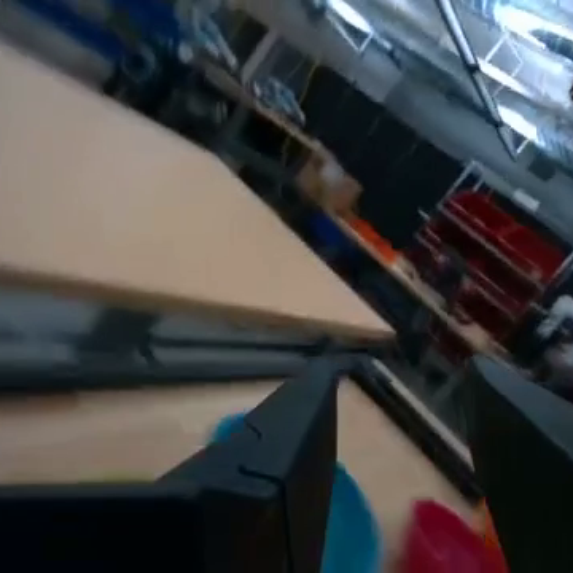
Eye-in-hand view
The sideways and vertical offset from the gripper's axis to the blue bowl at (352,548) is 0.02 metres to the left and 0.26 metres down.
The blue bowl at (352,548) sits 0.33 metres from the gripper's fingertips.
